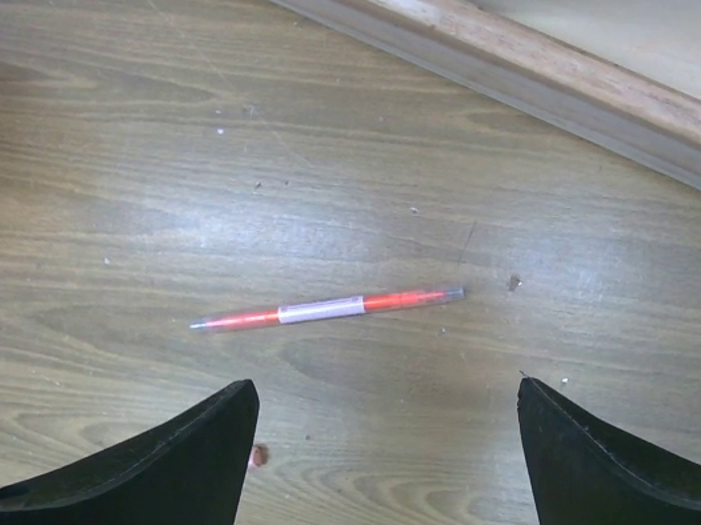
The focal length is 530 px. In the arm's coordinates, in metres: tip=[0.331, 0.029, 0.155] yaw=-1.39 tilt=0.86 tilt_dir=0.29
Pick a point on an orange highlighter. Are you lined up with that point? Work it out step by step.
Orange highlighter: at (359, 305)
Spot straight below the gripper: (428, 353)
Error right in the image: about -0.038 m
Error up in the image: about 0.027 m
Image right, in the arm's axes = (cos(yaw), sin(yaw)) = (cos(-1.39), sin(-1.39)) = (0.180, -0.984)
Image up, in the arm's axes = (-sin(yaw), cos(yaw)) = (0.984, 0.180)
Move = error right * image right + error up * image up = -0.038 * (0.180, -0.984) + 0.027 * (0.984, 0.180) = (0.020, 0.042) m
Goal = tip + move = (0.331, 0.029) + (0.020, 0.042) = (0.351, 0.071) m
Length of the move = sqrt(0.020^2 + 0.042^2) = 0.047 m
Lined up (within 0.02 m)? 0.047 >= 0.02, so no
